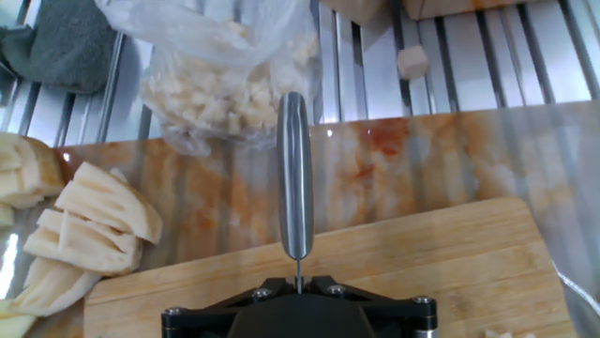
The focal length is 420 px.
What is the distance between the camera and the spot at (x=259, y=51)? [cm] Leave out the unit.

33.3

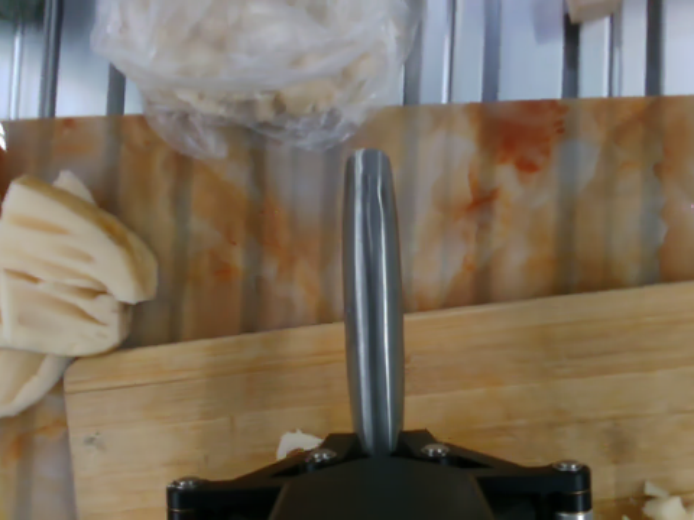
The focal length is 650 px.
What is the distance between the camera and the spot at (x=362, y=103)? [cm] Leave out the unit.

33.3

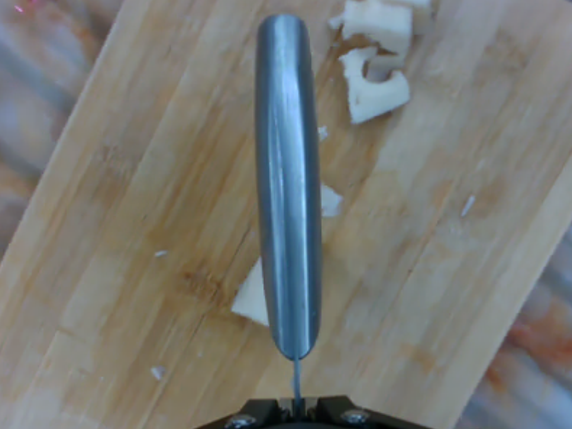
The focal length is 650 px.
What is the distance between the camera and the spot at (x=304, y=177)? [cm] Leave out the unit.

16.3

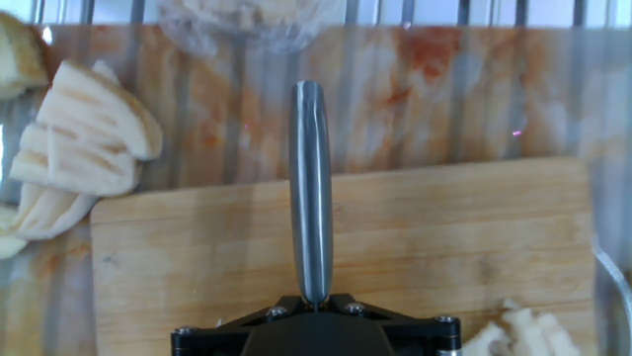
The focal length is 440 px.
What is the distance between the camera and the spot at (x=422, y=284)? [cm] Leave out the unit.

29.8

